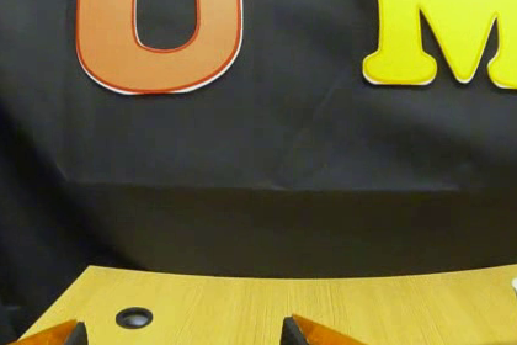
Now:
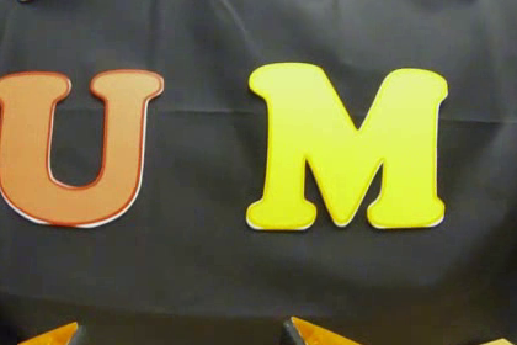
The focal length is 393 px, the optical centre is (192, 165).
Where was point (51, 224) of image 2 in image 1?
[142, 94]
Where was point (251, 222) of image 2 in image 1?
[368, 76]
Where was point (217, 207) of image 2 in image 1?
[329, 60]
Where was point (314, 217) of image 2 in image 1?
[435, 71]
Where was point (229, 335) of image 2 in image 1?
[350, 218]
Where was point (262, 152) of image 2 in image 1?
[372, 0]
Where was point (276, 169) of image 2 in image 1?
[389, 18]
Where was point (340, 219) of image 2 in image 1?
[462, 75]
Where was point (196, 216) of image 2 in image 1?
[307, 70]
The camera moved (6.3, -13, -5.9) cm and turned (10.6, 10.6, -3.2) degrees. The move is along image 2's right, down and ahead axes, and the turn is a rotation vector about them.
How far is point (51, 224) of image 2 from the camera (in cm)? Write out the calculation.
Match in image 1: (142, 94)
Lens distortion: too large to triangulate
Estimated depth ≈ 63.0 cm
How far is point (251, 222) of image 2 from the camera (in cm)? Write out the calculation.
Match in image 1: (368, 76)
Lens distortion: too large to triangulate
Estimated depth ≈ 62.5 cm
